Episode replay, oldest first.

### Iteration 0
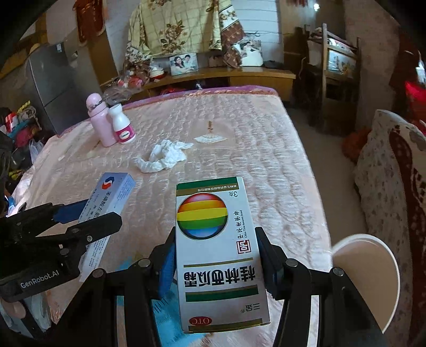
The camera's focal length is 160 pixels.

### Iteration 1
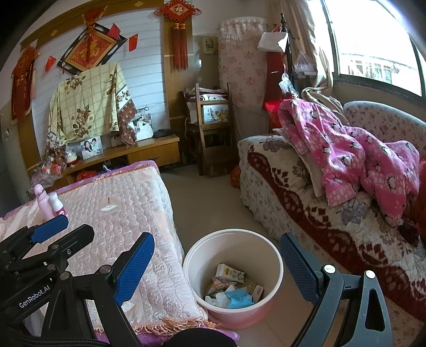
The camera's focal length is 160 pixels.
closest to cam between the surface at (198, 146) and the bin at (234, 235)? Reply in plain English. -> Between the surface at (198, 146) and the bin at (234, 235), the lens is nearest to the bin at (234, 235).
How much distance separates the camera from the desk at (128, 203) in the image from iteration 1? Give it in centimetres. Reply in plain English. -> The range from the camera to the desk at (128, 203) in the image from iteration 1 is 51.8 cm.
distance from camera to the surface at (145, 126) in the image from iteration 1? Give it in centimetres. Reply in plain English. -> The depth at the surface at (145, 126) in the image from iteration 1 is 160.6 cm.
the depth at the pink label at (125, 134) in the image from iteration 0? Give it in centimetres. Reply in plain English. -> The distance between the lens and the pink label at (125, 134) in the image from iteration 0 is 36.6 cm.
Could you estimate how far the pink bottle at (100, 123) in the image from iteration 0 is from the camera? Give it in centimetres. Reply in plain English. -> From where the picture was taken, the pink bottle at (100, 123) in the image from iteration 0 is about 34.0 cm away.
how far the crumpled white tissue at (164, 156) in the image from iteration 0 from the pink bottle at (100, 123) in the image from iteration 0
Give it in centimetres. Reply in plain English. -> The segment joining the crumpled white tissue at (164, 156) in the image from iteration 0 and the pink bottle at (100, 123) in the image from iteration 0 has a length of 25.7 cm.
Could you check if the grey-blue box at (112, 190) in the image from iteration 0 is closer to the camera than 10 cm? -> No
